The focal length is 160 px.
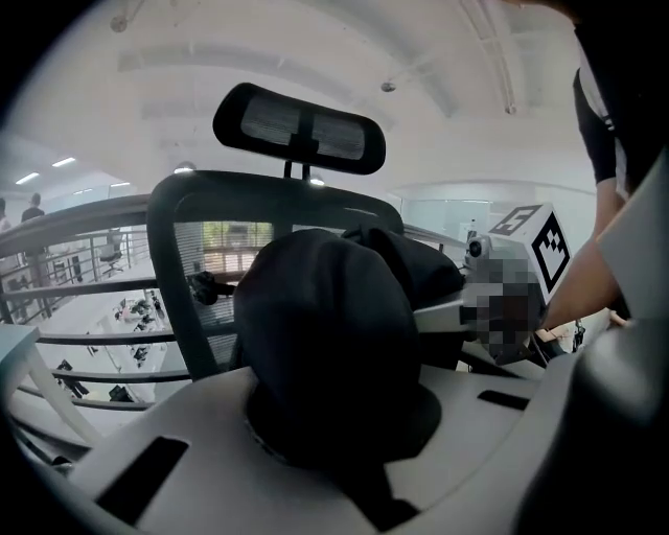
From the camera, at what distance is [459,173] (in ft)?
7.382

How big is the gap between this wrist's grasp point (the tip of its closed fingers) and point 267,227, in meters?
0.245

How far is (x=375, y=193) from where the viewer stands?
13.306ft

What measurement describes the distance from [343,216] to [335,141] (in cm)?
17.8

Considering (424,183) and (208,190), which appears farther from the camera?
(424,183)

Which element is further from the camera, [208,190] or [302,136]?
[302,136]

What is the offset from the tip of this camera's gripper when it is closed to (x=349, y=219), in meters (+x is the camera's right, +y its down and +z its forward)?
(0.024, -0.163, 0.239)

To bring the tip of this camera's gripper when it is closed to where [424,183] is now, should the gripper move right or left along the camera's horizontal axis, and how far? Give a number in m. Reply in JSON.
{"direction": "right", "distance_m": 1.886}

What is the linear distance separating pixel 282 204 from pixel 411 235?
821 millimetres

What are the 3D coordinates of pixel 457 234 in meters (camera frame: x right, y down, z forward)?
(3.414, -0.948, 3.750)

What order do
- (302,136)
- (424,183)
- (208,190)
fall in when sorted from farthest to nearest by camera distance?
(424,183) > (302,136) > (208,190)

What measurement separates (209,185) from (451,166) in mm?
3710

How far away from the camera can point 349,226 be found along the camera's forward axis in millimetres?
350

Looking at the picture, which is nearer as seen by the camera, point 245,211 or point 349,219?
point 245,211

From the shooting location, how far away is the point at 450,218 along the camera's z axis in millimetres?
3864

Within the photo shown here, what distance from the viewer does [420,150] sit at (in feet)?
8.809

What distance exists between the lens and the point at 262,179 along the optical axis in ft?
0.830

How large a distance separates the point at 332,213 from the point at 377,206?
4.91 inches

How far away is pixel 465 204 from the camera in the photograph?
3508mm

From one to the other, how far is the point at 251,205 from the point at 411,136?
417.6 centimetres

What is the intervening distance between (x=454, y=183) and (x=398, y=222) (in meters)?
3.305

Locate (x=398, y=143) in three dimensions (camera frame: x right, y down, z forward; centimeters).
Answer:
(148.0, -292.8, 299.3)

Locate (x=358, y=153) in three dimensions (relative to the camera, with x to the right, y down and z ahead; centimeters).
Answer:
(5.2, -26.7, 31.7)

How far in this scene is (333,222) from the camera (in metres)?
0.334

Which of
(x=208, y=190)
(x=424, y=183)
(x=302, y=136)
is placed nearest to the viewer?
(x=208, y=190)

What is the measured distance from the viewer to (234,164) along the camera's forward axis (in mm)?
3474
